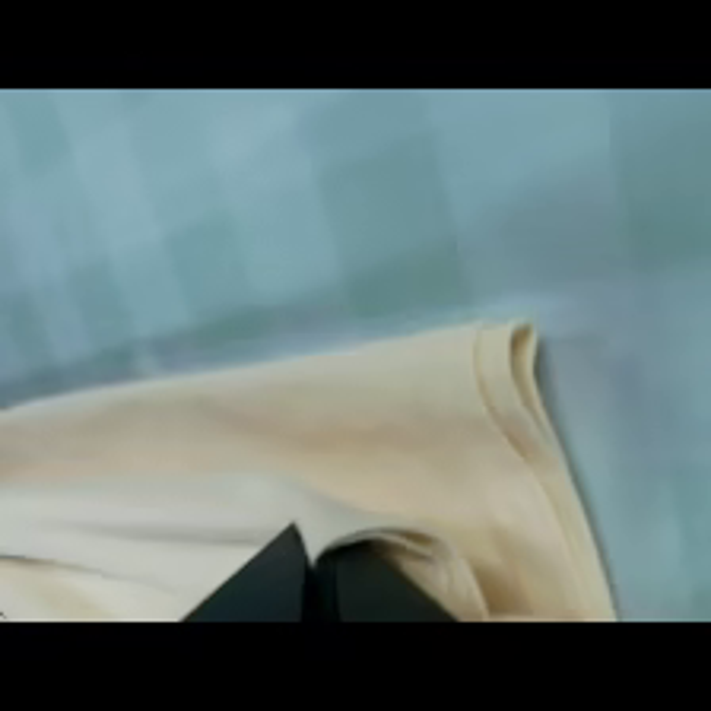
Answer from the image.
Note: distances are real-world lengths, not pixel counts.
Euclidean distance the point at 499,179 to the point at 680,207 = 3.9 centimeters
Euclidean distance the point at 493,192 to the point at 236,115 = 8.1 centimeters
Euclidean distance the point at 664,226 to the point at 398,201 = 6.3 centimeters
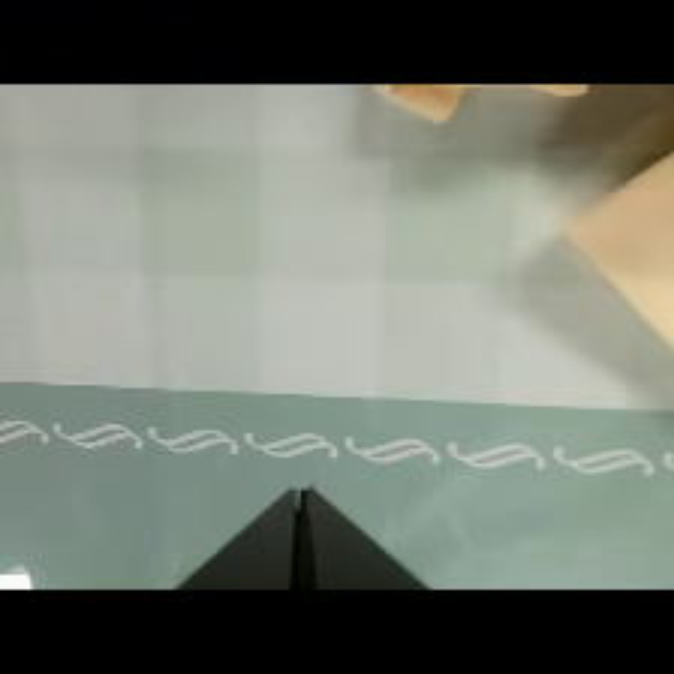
Euclidean distance the point at 558,353 to the point at 365,103 = 10.3 centimeters
Euclidean distance the point at 353,257 to the point at 585,371 = 8.7 centimeters
Euclidean distance the point at 332,173 to the point at 380,500 = 11.9 centimeters
